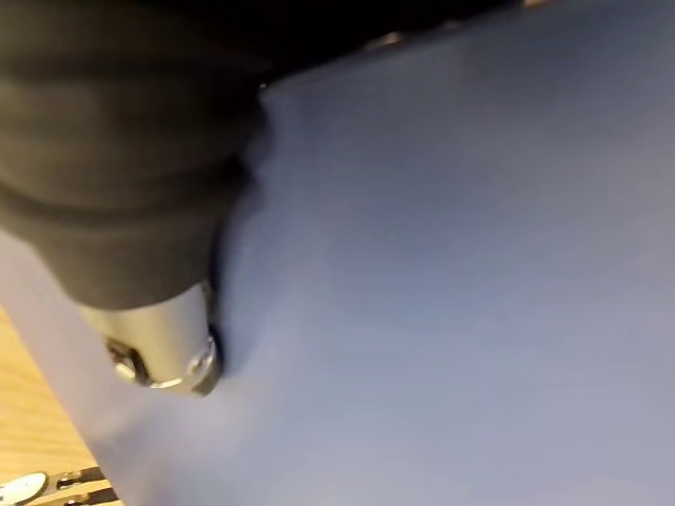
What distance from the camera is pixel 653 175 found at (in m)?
0.113

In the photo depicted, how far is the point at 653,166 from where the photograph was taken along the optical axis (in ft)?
0.368

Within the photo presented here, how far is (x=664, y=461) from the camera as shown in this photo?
140 mm

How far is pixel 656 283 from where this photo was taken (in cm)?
12.3

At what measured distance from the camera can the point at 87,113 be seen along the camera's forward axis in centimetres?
12.1
